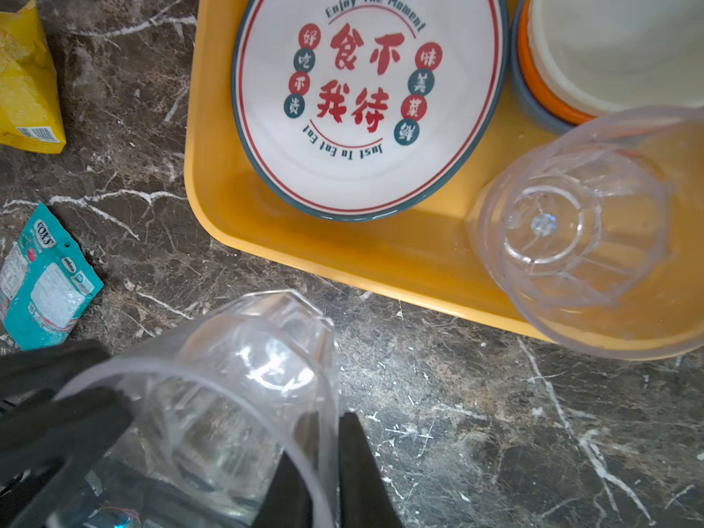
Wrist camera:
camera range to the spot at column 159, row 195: 309 millimeters
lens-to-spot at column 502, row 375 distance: 268 millimeters
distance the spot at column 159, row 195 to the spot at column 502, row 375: 380 millimeters
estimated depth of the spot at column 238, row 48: 226 millimeters
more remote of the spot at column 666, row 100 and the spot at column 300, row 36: The spot at column 300, row 36
